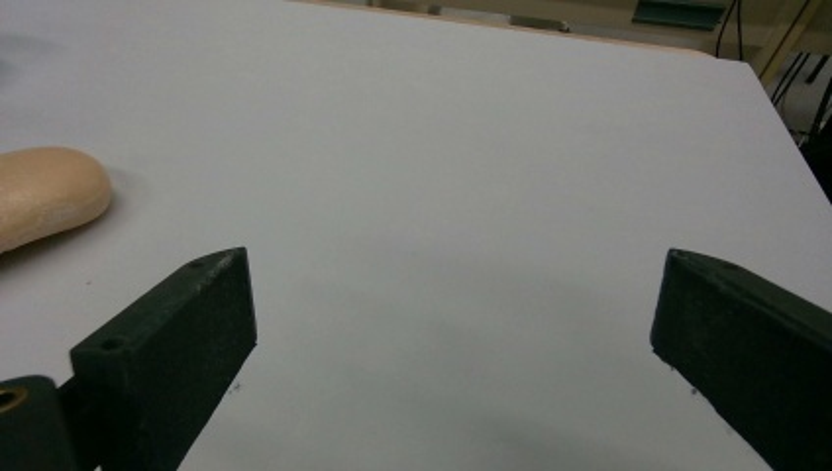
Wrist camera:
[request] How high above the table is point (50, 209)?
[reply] approximately 18 mm
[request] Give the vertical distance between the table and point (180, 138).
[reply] approximately 0 mm
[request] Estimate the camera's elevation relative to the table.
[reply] approximately 129 mm
